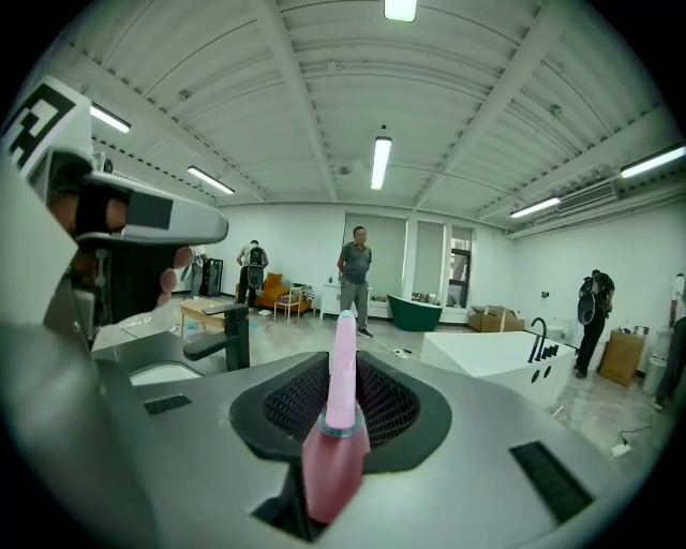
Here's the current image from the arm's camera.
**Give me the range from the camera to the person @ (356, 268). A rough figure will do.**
2.4 meters

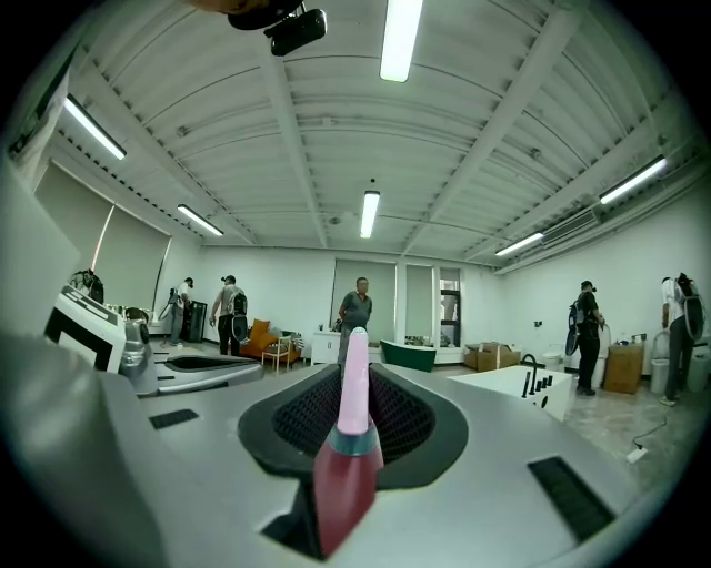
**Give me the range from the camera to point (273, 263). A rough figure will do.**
4.0 meters

